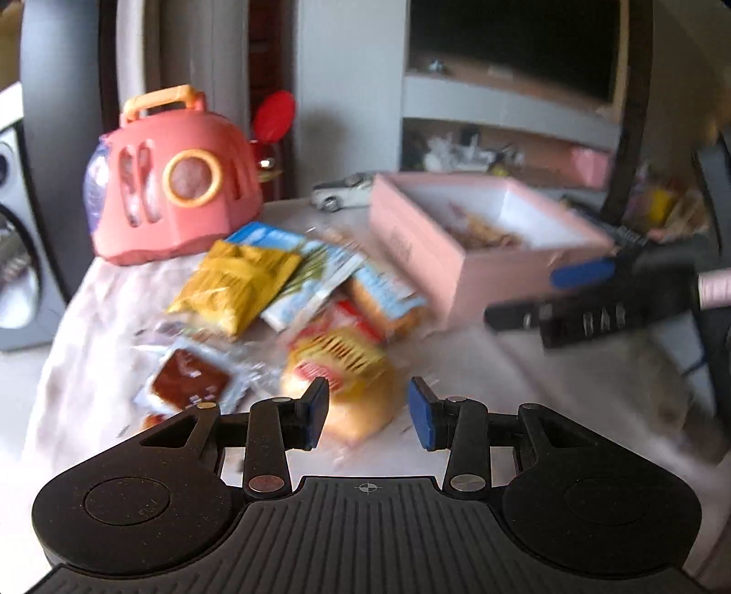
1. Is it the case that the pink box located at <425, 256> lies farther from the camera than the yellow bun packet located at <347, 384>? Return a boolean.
True
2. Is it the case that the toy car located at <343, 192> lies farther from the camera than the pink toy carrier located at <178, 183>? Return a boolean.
True
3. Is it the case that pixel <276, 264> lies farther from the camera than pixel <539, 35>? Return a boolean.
False
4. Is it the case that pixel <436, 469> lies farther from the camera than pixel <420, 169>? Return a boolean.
False
